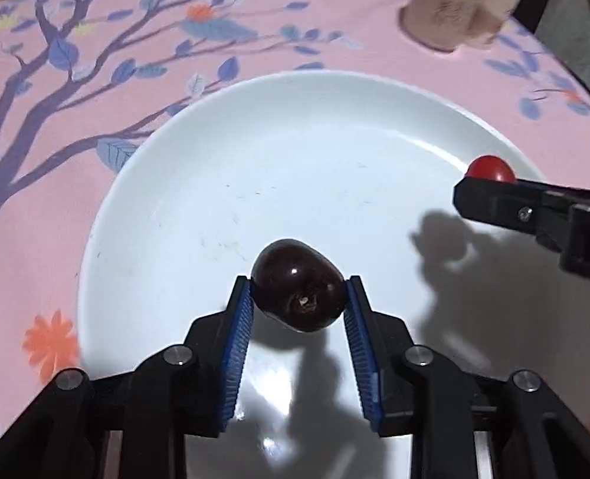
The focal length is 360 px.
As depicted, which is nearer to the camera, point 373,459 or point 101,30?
point 373,459

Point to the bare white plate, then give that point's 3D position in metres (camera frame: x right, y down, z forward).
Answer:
(195, 188), at (-0.047, -0.024, 0.165)

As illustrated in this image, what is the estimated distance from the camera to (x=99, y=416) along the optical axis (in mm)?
64

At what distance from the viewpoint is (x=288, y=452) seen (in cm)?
12.6

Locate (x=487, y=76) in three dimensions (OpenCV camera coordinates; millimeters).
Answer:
(196, -159, 302)

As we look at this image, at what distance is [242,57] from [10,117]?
0.18 meters

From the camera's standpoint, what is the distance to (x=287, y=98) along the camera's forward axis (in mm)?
190

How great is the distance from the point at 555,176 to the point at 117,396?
32.3 cm

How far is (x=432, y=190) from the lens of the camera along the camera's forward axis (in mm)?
202

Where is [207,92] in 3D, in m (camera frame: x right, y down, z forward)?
(-0.058, -0.097, 0.221)

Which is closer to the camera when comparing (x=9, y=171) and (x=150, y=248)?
(x=150, y=248)

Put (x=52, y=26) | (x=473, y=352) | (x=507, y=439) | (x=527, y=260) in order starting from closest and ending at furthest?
1. (x=507, y=439)
2. (x=473, y=352)
3. (x=527, y=260)
4. (x=52, y=26)

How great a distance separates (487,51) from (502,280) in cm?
30.0

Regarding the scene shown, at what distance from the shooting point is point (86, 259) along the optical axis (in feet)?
0.39

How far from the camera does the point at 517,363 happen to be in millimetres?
158

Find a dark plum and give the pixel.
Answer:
(298, 293)

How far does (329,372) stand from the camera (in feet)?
0.48

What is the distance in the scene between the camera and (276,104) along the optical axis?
18.7 centimetres

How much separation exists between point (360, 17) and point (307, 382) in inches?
12.90
